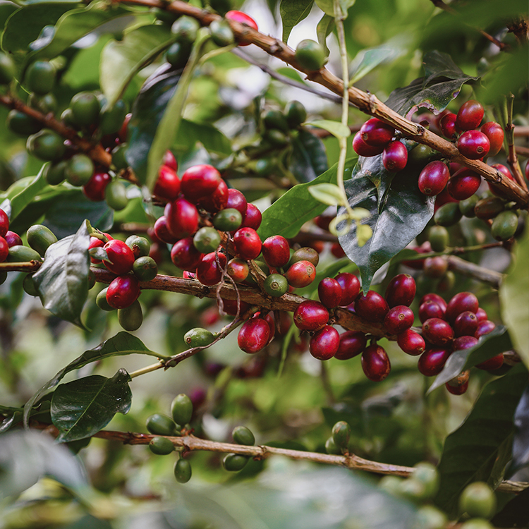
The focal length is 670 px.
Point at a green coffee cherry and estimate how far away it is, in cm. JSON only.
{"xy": [161, 424], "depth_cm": 31.0}
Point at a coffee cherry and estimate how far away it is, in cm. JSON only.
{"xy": [375, 363], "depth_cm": 29.5}
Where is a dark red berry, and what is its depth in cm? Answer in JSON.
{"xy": [324, 343], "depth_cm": 27.9}
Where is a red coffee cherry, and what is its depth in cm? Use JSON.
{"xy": [181, 218], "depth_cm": 24.4}
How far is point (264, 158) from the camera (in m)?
0.391
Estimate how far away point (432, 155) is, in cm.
28.6
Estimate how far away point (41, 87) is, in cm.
24.3
